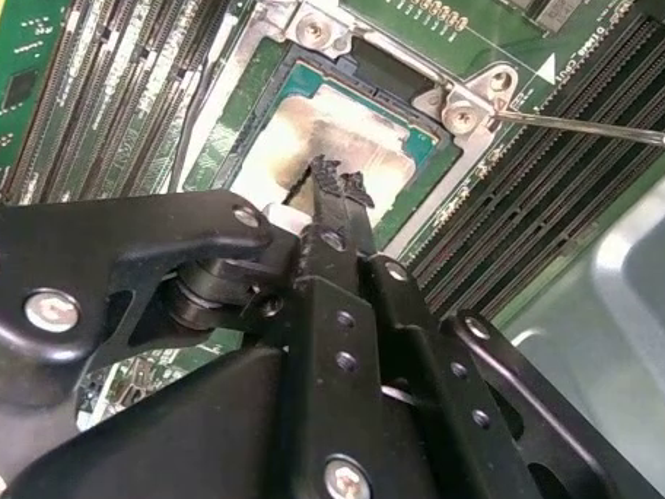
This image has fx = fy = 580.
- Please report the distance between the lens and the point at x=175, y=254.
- 9.5 cm or so.
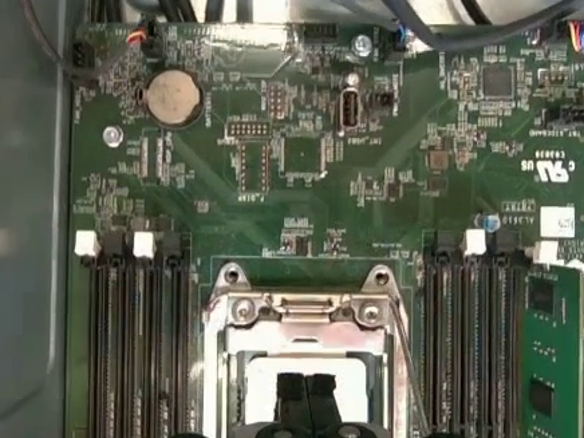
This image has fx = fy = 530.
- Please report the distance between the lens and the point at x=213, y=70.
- 20.0 cm or so.
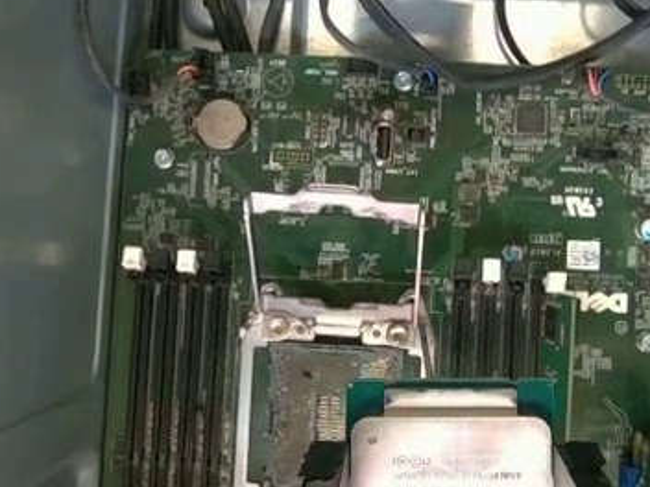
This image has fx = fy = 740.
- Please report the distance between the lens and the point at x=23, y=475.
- 25.2 cm or so.
